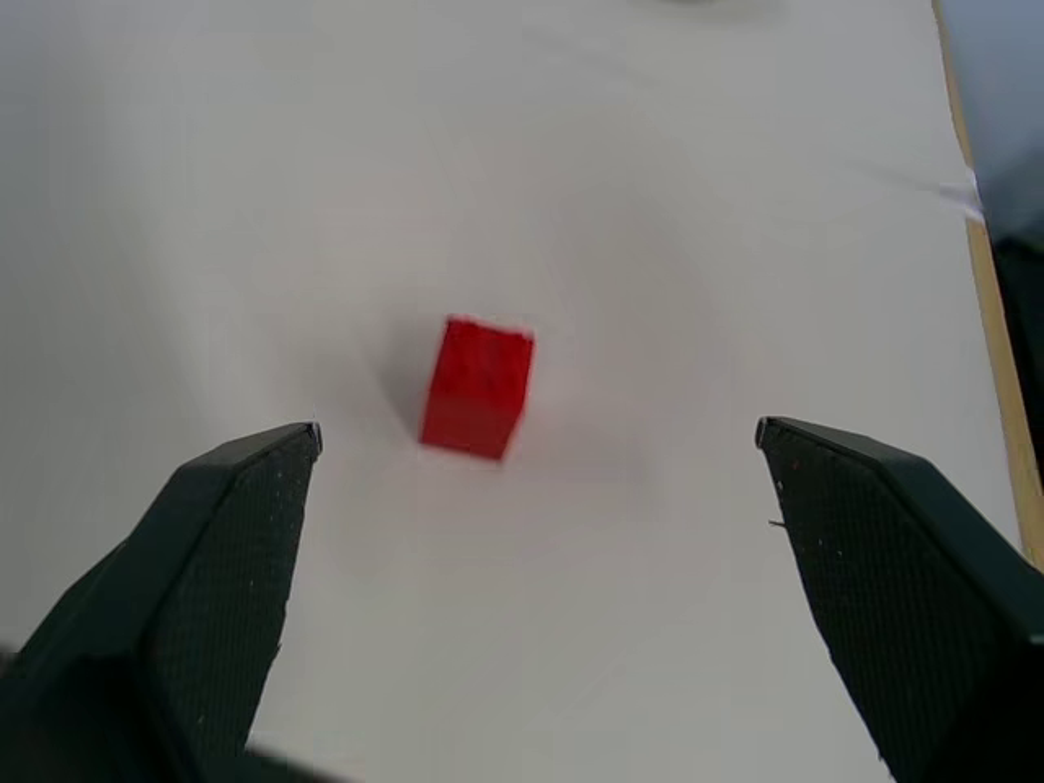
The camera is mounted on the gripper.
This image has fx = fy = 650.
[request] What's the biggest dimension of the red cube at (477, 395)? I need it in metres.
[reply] approximately 0.044 metres
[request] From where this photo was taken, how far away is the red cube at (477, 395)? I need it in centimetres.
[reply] approximately 20.4 centimetres
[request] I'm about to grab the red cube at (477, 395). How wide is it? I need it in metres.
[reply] approximately 0.030 metres
